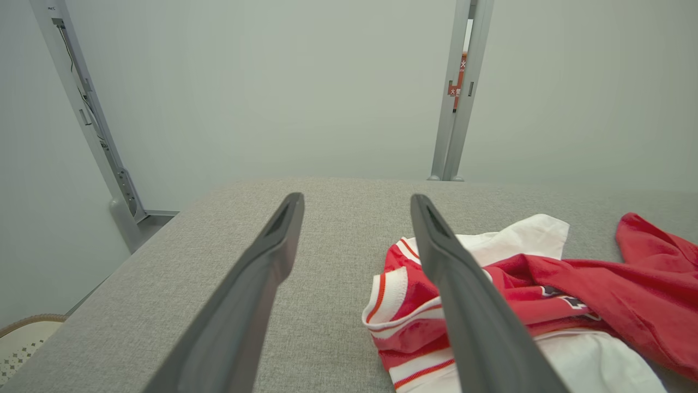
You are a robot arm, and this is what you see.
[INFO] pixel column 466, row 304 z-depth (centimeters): 6.4
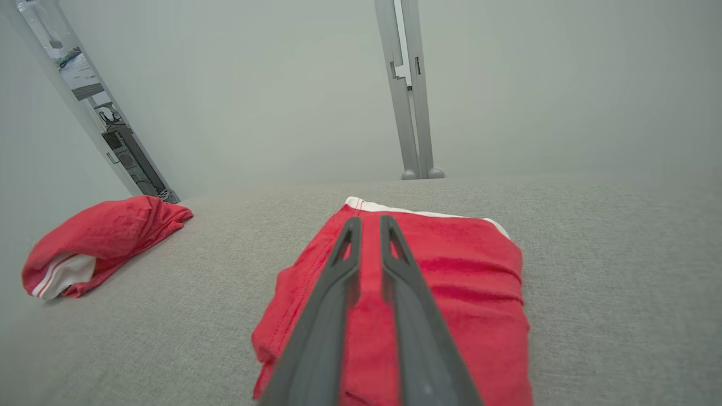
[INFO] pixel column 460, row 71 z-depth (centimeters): 56.9
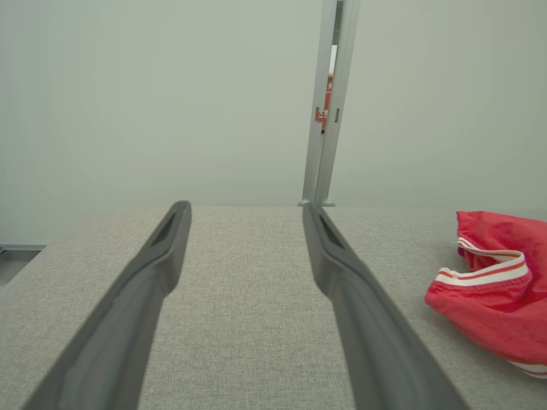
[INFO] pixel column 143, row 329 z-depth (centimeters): 6.6
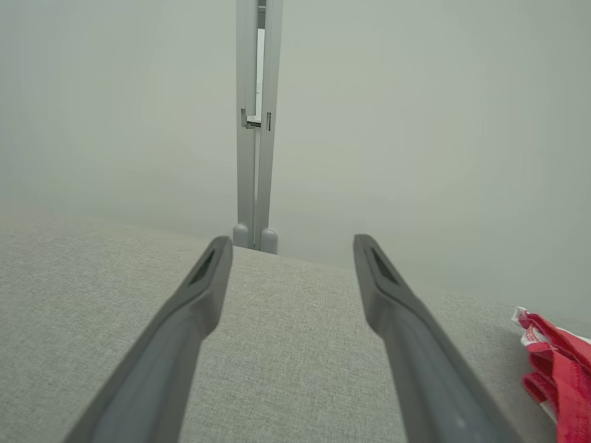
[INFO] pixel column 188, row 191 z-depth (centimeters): 71.2
